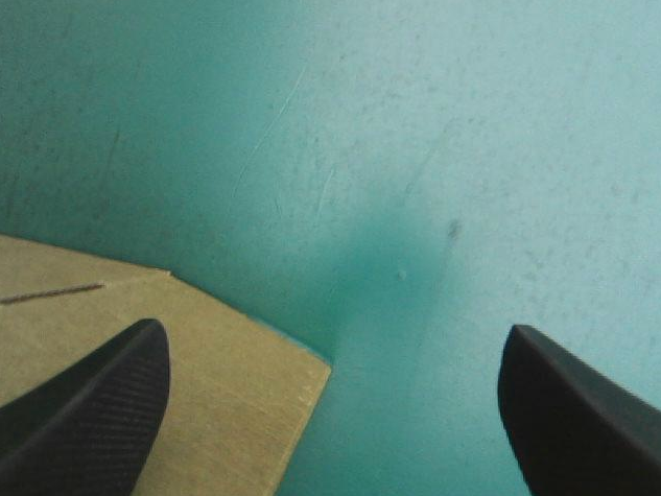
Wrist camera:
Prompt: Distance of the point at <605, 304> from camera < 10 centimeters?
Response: no

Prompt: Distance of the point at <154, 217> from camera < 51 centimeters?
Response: yes

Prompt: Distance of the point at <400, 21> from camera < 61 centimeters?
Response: yes

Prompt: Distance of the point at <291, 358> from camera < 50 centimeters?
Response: yes

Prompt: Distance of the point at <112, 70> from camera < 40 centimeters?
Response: yes

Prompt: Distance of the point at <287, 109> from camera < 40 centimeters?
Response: yes

